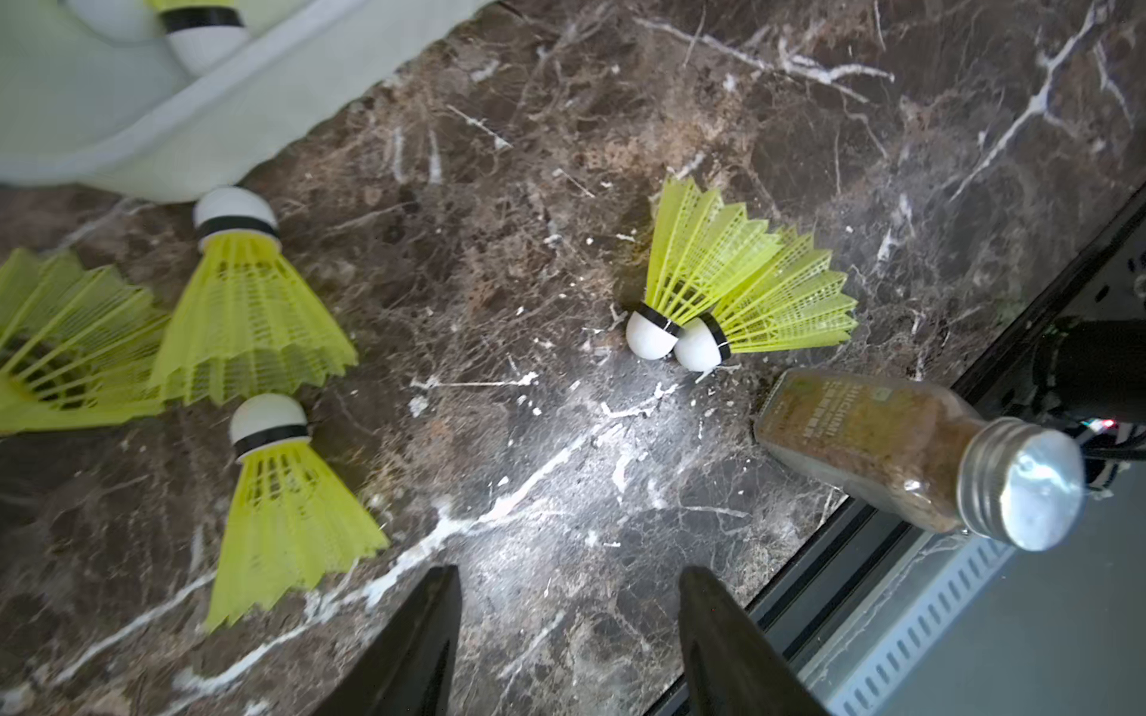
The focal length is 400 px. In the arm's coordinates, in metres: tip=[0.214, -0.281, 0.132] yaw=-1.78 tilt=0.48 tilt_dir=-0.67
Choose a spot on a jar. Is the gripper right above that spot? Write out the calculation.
Jar: pixel (889, 438)
Going straight down, the gripper lands at: (516, 449)
Offset right in the picture: about 0.150 m
Offset up in the picture: about 0.014 m
Picture right, in the arm's axes = (cos(yaw), sin(yaw)) = (cos(-1.78), sin(-1.78)) = (-0.208, -0.978)
Picture up, in the arm's axes = (-sin(yaw), cos(yaw)) = (0.978, -0.208)
Move = offset right * picture right + offset up * picture up = 0.150 * (-0.208, -0.978) + 0.014 * (0.978, -0.208) = (-0.018, -0.150) m
New position = tip + move = (0.214, -0.281) + (-0.018, -0.150) = (0.196, -0.431) m
Distance to move = sqrt((-0.018)^2 + (-0.150)^2) = 0.151 m
Lined up (within 0.02 m)? 0.151 >= 0.02, so no
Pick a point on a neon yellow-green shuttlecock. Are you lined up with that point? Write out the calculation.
Neon yellow-green shuttlecock: pixel (101, 334)
Going straight down, the gripper lands at: (516, 449)
Offset right in the picture: about -0.174 m
Offset up in the picture: about 0.057 m
Picture right, in the arm's axes = (cos(yaw), sin(yaw)) = (cos(-1.78), sin(-1.78)) = (-0.208, -0.978)
Picture up, in the arm's axes = (-sin(yaw), cos(yaw)) = (0.978, -0.208)
Move = offset right * picture right + offset up * picture up = -0.174 * (-0.208, -0.978) + 0.057 * (0.978, -0.208) = (0.092, 0.158) m
New position = tip + move = (0.214, -0.281) + (0.092, 0.158) = (0.306, -0.123) m
Distance to move = sqrt(0.092^2 + 0.158^2) = 0.183 m
Lined up (within 0.02 m)? 0.183 >= 0.02, so no
